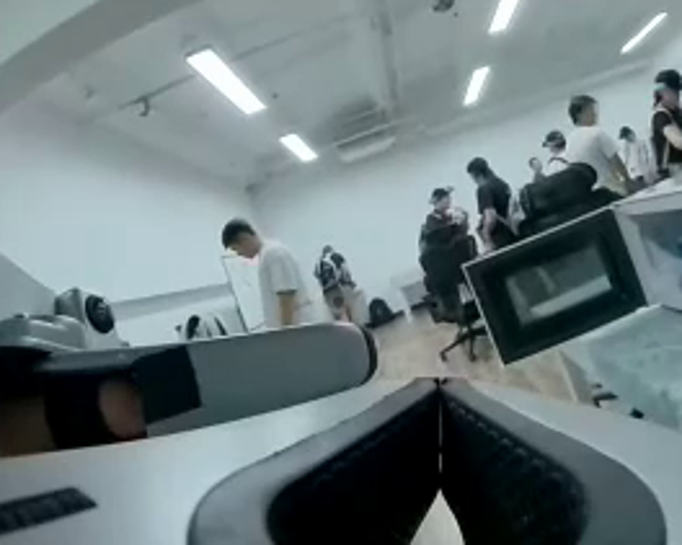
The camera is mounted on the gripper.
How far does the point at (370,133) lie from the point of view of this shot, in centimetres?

492.1

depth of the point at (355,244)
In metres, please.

5.250

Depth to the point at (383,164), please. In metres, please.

5.048

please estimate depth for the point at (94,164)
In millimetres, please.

3323

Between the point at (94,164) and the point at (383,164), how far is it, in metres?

3.331

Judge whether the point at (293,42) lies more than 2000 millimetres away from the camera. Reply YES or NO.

YES

